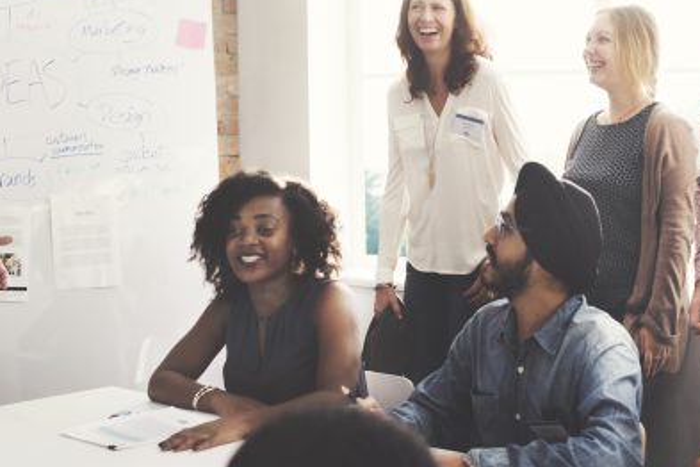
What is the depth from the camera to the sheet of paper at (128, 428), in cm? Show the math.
Opposite edges: (73, 439), (210, 417)
Actual size across the line of sight: about 32.9 cm
Apparent size = sqrt((210 - 73)^2 + (439 - 417)^2) = 139 px
Focal length: about 1450 px
Depth = focal length * actual size / apparent size = 1450 * 32.9 / 139 = 343.2 cm
